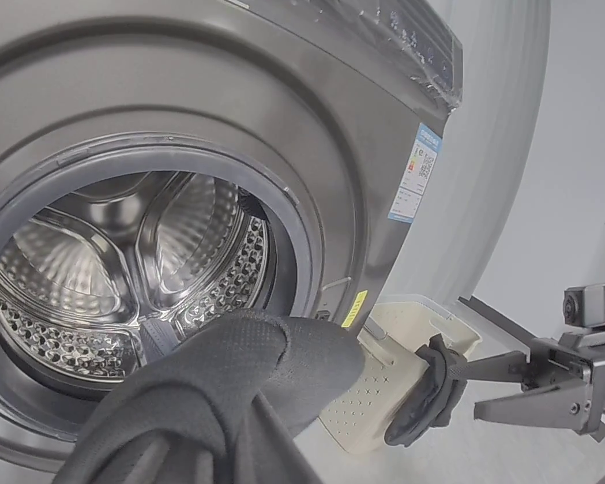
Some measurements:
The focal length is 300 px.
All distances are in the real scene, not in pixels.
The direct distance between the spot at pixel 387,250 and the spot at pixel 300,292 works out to 5.2 inches.
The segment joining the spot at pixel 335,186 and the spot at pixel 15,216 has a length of 10.0 inches.
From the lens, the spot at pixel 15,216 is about 4.7 inches away.
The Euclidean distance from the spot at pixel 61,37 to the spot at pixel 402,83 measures 11.0 inches.
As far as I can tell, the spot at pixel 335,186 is 11.0 inches from the camera.
